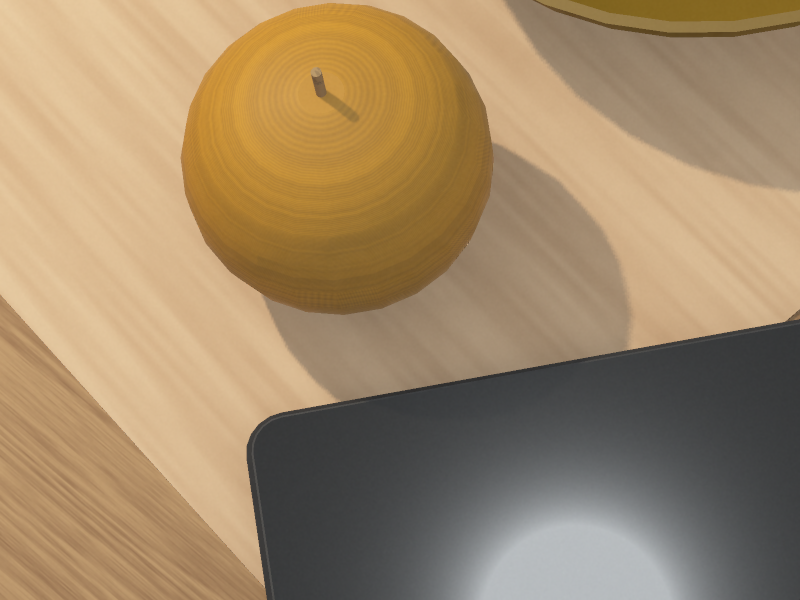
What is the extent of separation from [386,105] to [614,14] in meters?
0.07

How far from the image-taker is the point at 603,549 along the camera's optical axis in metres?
0.72

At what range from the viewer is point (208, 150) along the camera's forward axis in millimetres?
718

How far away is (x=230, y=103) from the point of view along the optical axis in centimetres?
71.5

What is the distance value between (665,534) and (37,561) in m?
0.15

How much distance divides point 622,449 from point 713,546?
3.2 centimetres

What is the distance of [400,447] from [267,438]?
0.03 metres

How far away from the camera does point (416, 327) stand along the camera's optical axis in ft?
2.49

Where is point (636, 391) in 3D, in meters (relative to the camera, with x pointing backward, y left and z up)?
(-0.737, -0.057, -0.022)

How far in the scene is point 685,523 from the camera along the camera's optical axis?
723 mm

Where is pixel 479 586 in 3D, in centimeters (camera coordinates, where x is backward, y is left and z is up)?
(-72.1, -1.9, -6.7)

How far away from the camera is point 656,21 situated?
0.73 metres

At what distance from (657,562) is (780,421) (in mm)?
46

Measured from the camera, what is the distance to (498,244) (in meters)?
0.77

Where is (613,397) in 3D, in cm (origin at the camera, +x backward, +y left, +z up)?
(-73.7, -5.1, -2.3)

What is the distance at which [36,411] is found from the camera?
759mm

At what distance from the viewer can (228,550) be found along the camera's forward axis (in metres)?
0.74

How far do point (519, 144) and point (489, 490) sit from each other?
0.10 meters
